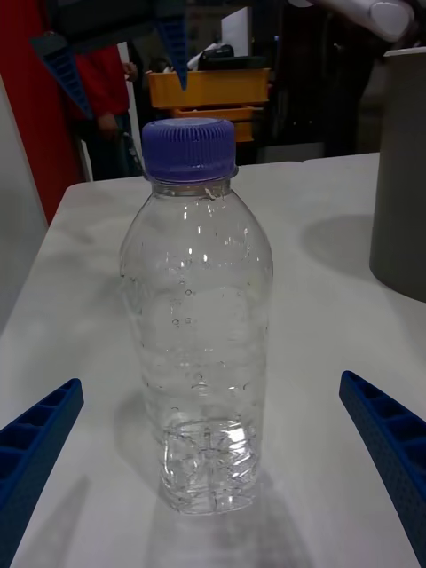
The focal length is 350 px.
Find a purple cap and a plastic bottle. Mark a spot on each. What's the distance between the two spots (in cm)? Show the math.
Purple cap: pixel (173, 151), depth ≈ 10.7 cm
Plastic bottle: pixel (197, 287), depth ≈ 11.8 cm
Offset in the image plane ≈ 4.2 cm
Depth offset = 11.8 − 10.7 = 1.1 cm
Straight-line distance = √(offset in the image plane² + depth offset²) = √(4.2² + 1.1²) = 4.3 cm
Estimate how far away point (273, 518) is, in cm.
19.6
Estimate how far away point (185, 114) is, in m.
1.194
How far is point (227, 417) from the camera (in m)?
0.153
